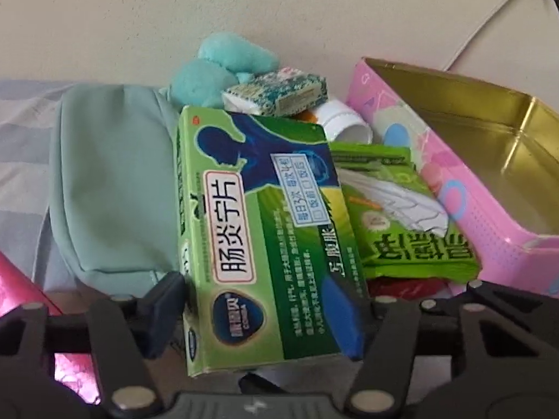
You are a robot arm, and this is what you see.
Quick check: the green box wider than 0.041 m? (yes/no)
Yes.

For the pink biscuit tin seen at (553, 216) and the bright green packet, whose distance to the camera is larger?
The pink biscuit tin is the more distant one.

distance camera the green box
Roughly 0.163 m from the viewpoint.

